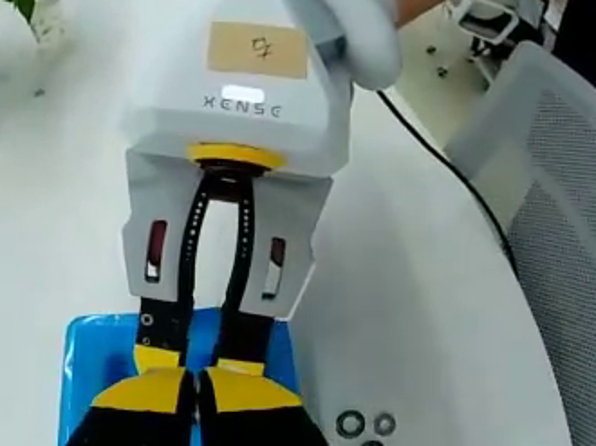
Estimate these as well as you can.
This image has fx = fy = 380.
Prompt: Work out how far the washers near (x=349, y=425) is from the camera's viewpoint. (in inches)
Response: 8.6

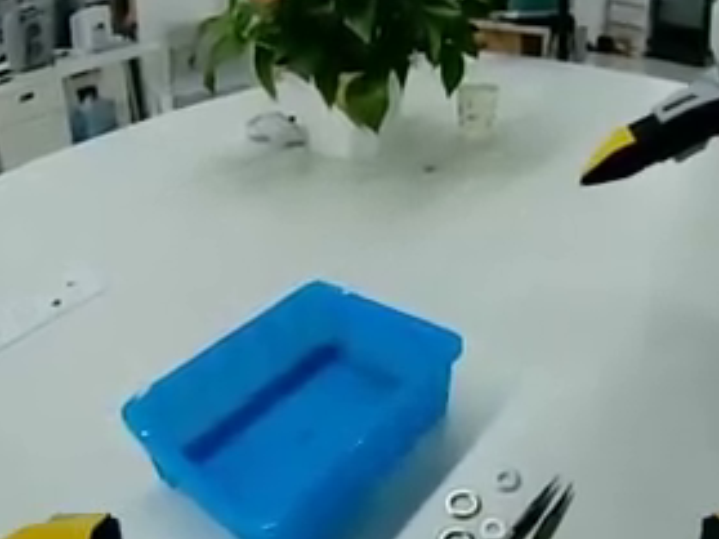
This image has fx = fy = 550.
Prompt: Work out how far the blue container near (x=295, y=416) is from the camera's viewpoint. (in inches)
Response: 13.0

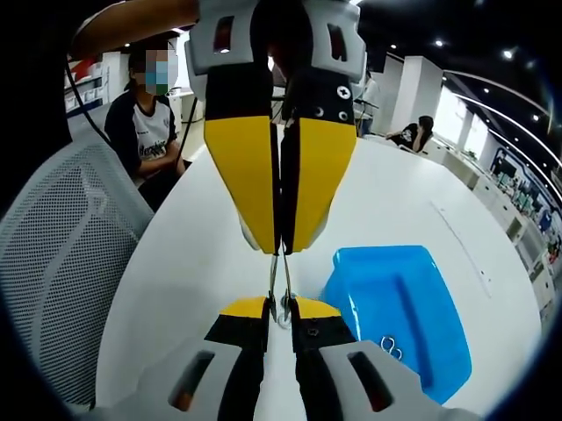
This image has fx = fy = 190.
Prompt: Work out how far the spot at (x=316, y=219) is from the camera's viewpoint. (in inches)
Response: 2.5

